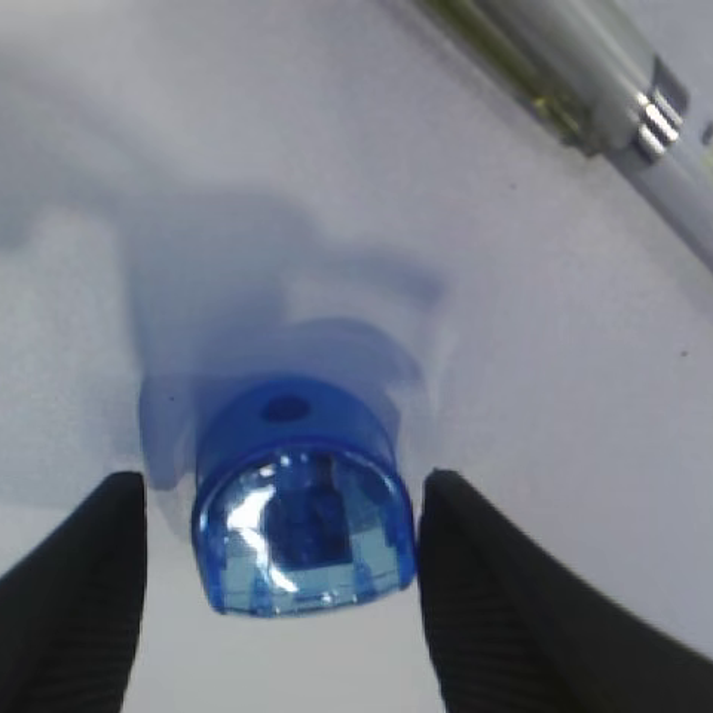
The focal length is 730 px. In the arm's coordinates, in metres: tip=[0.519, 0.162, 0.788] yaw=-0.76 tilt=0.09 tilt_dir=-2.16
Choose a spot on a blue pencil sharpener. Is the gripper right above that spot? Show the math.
Blue pencil sharpener: at (303, 523)
Spot straight below the gripper: (284, 525)
Gap right in the image ~ 0.003 m
Gap up in the image ~ 0.004 m
Image right, in the arm's axes = (cos(yaw), sin(yaw)) = (cos(-0.76), sin(-0.76)) = (0.725, -0.689)
Image up, in the arm's axes = (-sin(yaw), cos(yaw)) = (0.689, 0.725)
Move = gap right * image right + gap up * image up = 0.003 * (0.725, -0.689) + 0.004 * (0.689, 0.725) = (0.005, 0.001) m
Goal = tip + move = (0.519, 0.162) + (0.005, 0.001) = (0.524, 0.163) m
Length of the move = sqrt(0.005**2 + 0.001**2) = 0.005 m
Lined up (within 0.02 m)? 0.005 < 0.02, so yes
